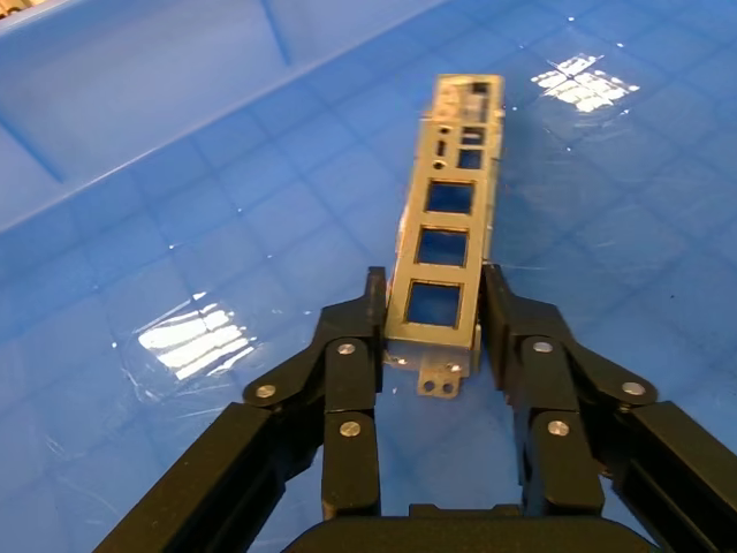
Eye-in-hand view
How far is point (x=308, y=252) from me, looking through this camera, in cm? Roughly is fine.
24
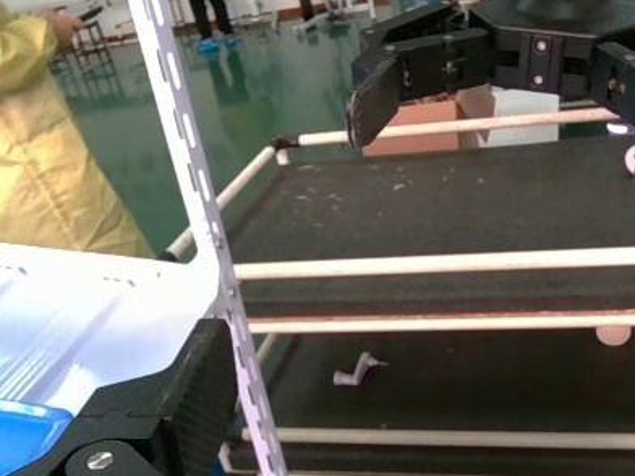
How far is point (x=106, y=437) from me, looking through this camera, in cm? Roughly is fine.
12
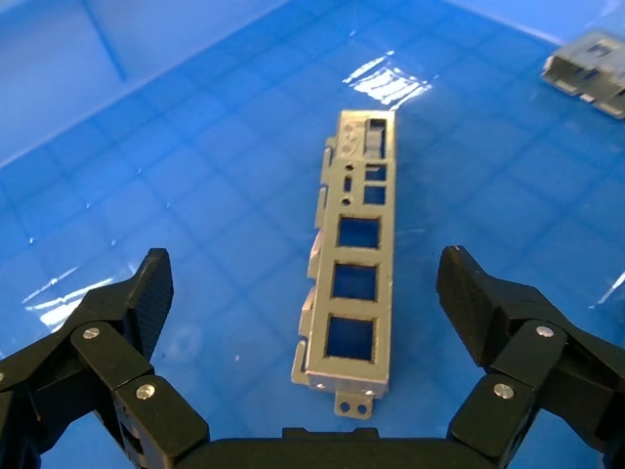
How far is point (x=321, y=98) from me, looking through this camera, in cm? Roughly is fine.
30
